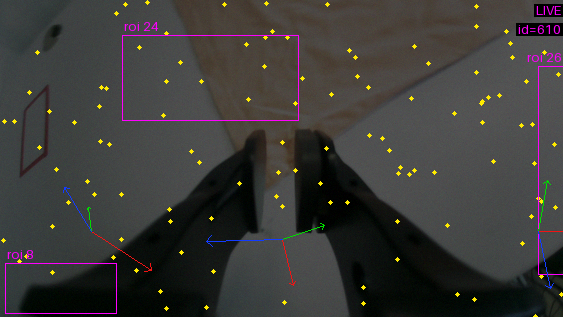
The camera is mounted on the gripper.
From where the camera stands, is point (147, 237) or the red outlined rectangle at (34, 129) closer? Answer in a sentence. Point (147, 237) is the nearer one.
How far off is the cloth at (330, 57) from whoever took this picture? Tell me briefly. About 9.1 in from the camera.
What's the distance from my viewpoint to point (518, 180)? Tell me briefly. Close to 6.1 in.
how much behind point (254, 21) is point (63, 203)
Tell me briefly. 2.0 in more distance.
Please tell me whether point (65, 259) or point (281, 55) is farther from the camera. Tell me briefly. Farther: point (65, 259)
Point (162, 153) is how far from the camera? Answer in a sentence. Its depth is about 11.2 in.
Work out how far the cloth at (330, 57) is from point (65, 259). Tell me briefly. About 15.9 in.
